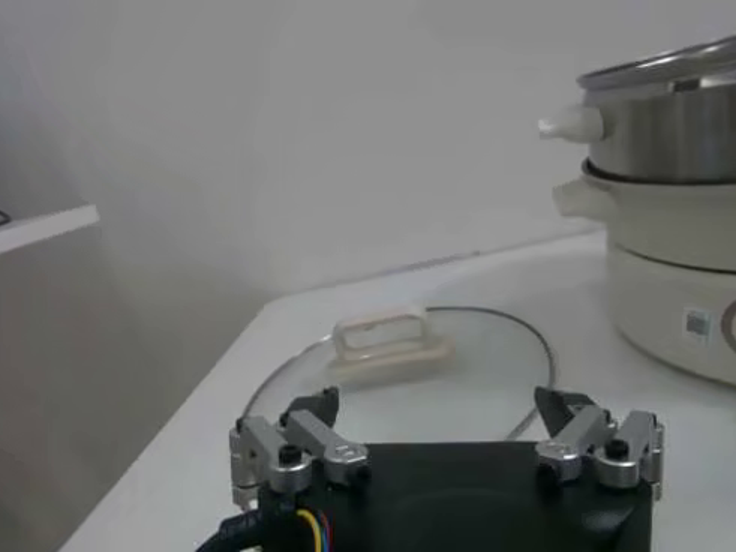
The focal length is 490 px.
1. By how much does the camera's distance to point (x=14, y=54) exceed its distance to point (x=399, y=438)?
36.1 centimeters.
2. hey which is further back, point (x=215, y=417) or point (x=8, y=317)
Point (x=8, y=317).
3. Find the distance between point (x=138, y=210) and the camera.
78.8 centimeters.
4. Range to point (x=427, y=230)?
72.4 centimeters.
5. Point (x=399, y=438) is how far from point (x=14, y=54)?
76.5 centimeters.
6. I'd like the distance from the camera to point (x=150, y=168).
76.0 centimeters.
